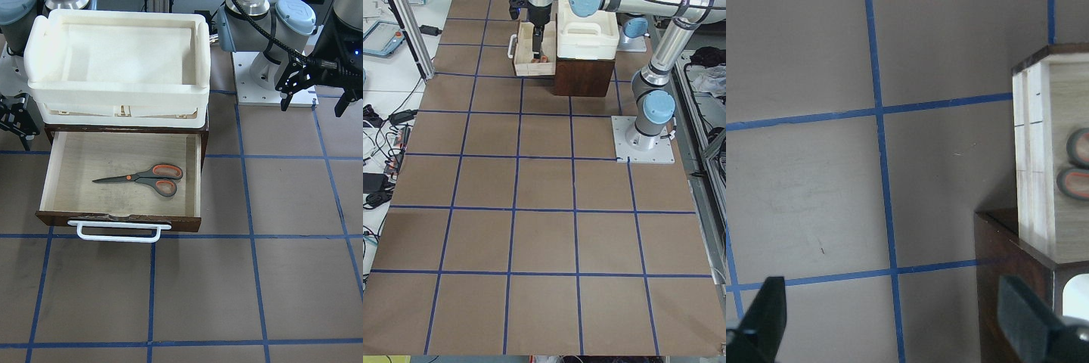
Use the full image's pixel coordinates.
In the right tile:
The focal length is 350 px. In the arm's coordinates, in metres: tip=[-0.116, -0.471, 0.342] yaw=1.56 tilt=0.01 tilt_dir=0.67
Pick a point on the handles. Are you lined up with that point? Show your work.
Handles: at (1084, 162)
Where the gripper would land: (870, 195)
Error right in the image ≈ 0.227 m
Error up in the image ≈ 0.052 m
Image right, in the arm's axes = (cos(yaw), sin(yaw)) = (cos(1.56), sin(1.56)) = (0.011, 1.000)
Image up, in the arm's axes = (-sin(yaw), cos(yaw)) = (-1.000, 0.011)
Move = error right · image right + error up · image up = 0.227 · (0.011, 1.000) + 0.052 · (-1.000, 0.011) = (-0.050, 0.228) m
New position = tip + move = (-0.116, -0.471) + (-0.050, 0.228) = (-0.166, -0.243) m
Length of the move = √((-0.050)² + 0.228²) = 0.233 m
Lined up (within 0.02 m)? 0.233 ≥ 0.02, so no
